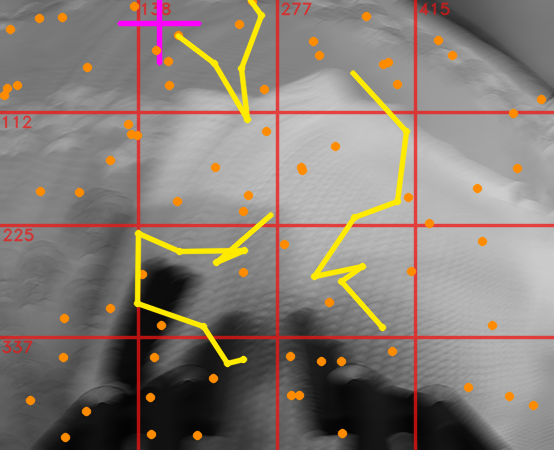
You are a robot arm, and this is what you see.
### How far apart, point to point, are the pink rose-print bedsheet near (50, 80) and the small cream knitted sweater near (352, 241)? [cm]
27.4

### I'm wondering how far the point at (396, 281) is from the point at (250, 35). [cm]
23.8

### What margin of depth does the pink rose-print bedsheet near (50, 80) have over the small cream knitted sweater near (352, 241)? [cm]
3.5

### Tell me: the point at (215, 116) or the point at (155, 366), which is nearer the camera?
point at (155, 366)

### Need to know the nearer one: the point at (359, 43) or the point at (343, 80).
point at (343, 80)

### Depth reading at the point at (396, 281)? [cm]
12.5

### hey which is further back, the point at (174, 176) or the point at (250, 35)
point at (250, 35)

